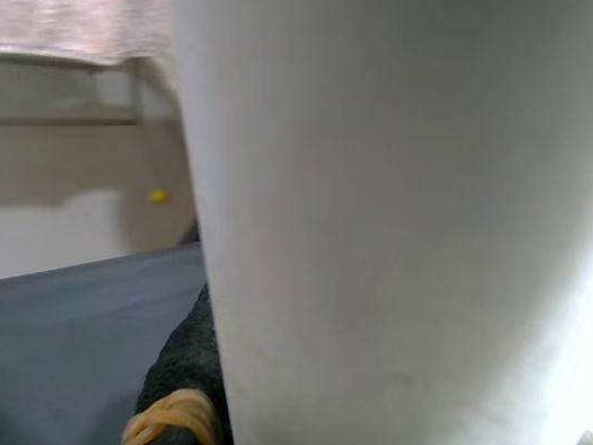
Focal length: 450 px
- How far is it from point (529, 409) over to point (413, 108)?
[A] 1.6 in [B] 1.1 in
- [A] 1.6 in
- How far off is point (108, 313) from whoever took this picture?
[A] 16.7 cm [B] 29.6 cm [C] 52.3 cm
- [A] 16.7 cm
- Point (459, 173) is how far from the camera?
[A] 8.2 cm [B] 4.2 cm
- [B] 4.2 cm
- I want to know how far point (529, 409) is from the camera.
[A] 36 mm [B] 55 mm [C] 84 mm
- [B] 55 mm
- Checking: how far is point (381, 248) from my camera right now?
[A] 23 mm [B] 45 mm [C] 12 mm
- [B] 45 mm
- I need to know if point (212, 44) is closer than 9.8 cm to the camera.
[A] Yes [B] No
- [A] Yes
